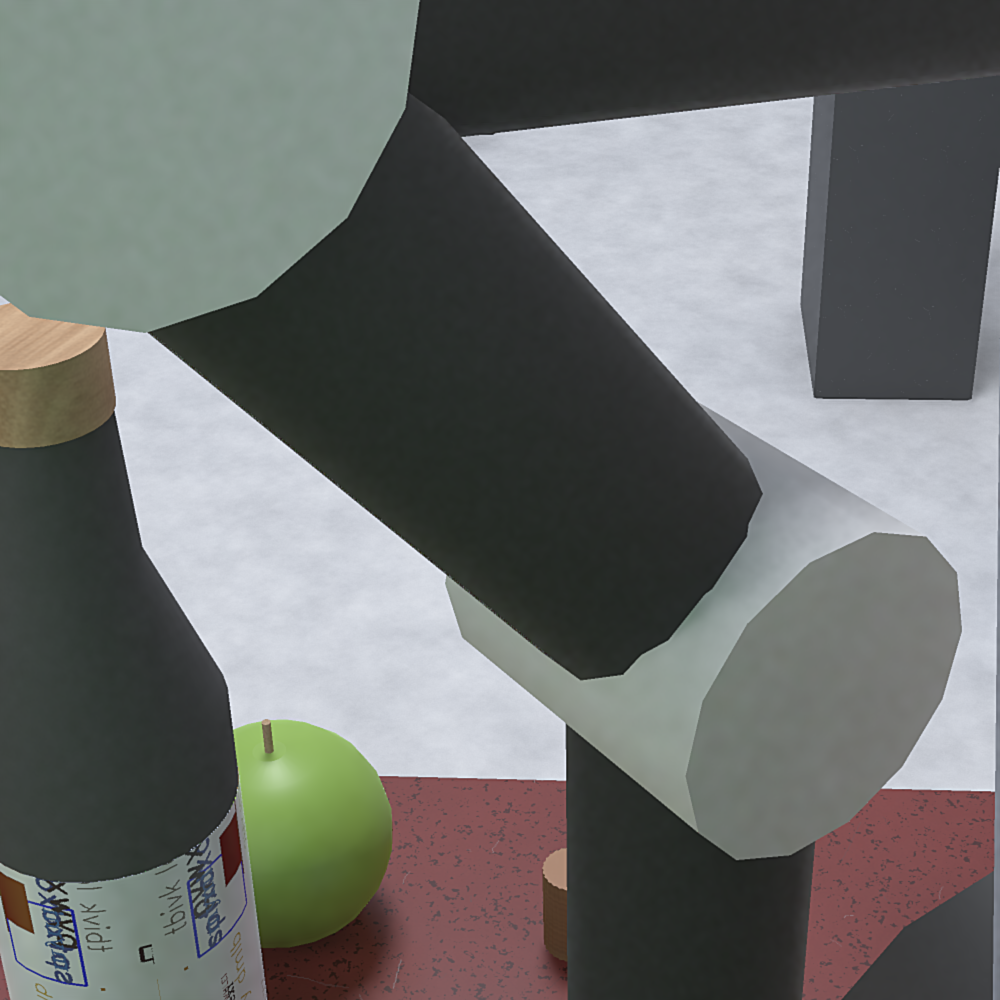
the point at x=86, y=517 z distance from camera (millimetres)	385
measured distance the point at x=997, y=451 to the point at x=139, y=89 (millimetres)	1901
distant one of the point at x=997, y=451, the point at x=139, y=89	point at x=997, y=451
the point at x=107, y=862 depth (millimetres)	411
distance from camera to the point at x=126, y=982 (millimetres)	430
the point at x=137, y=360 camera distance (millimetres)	2248
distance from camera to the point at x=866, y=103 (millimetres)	1946
